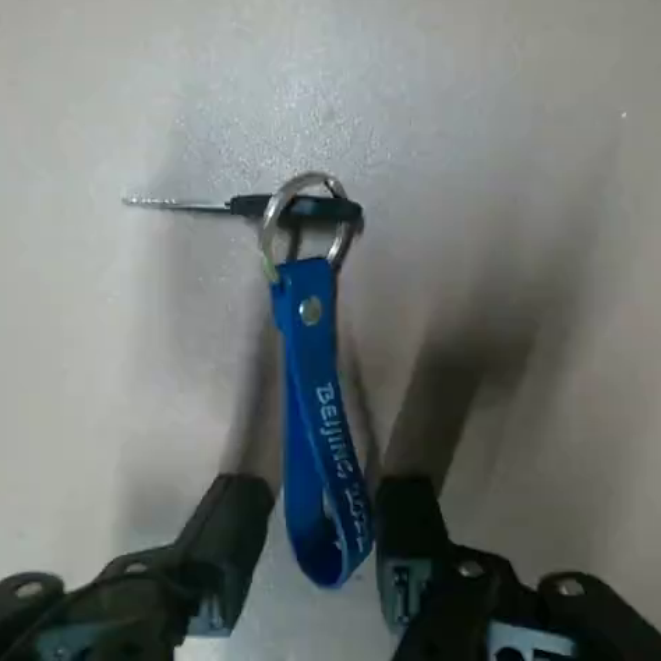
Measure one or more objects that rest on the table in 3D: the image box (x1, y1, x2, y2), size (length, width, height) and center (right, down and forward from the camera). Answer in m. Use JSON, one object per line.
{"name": "blue keychain strap", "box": [272, 258, 372, 587], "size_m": [0.092, 0.023, 0.018], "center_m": [-0.003, 0.027, 0.151]}

